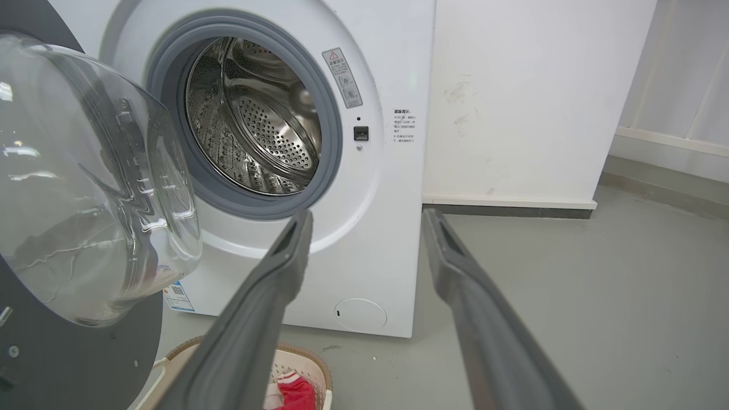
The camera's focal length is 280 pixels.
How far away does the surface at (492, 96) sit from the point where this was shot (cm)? 89.7 cm
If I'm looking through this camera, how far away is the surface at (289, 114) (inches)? 32.3 in
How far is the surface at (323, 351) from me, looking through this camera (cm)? 64.3 cm
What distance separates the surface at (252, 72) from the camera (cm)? 78.0 cm
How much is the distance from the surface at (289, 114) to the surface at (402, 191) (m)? 0.523 m
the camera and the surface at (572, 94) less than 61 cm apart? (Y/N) N
